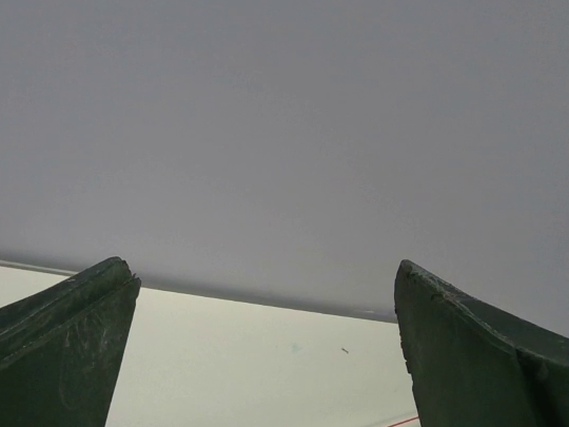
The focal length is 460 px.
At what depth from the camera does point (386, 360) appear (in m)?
0.710

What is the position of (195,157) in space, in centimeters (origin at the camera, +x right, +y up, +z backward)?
(-10.6, 6.6, -54.3)

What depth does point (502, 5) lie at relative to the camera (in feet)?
1.586

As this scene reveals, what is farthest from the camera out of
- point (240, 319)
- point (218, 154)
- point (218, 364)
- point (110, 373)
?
point (240, 319)

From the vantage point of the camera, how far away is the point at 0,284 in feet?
1.845

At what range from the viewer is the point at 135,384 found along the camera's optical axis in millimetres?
528

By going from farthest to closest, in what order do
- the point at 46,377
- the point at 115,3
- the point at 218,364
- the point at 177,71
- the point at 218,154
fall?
1. the point at 218,364
2. the point at 218,154
3. the point at 177,71
4. the point at 115,3
5. the point at 46,377

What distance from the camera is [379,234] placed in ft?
2.189

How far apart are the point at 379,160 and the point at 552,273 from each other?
1.410 ft

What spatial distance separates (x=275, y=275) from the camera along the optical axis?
0.688 meters

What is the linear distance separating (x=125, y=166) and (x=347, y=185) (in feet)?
0.912

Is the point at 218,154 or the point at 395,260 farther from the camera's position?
the point at 395,260

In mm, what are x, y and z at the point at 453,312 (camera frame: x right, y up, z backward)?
(36, -21, -98)

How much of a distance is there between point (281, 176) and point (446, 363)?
487 millimetres

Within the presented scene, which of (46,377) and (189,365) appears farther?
(189,365)

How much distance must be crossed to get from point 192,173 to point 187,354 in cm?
23.3

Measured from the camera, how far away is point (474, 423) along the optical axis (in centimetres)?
8.7

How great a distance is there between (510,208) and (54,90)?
618 millimetres

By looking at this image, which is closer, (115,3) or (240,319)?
(115,3)

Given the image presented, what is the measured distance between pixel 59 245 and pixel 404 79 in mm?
478

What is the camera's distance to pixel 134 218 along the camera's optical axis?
0.586 m

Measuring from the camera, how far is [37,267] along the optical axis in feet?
1.985

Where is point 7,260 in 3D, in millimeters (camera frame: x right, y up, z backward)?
(-365, -63, -592)
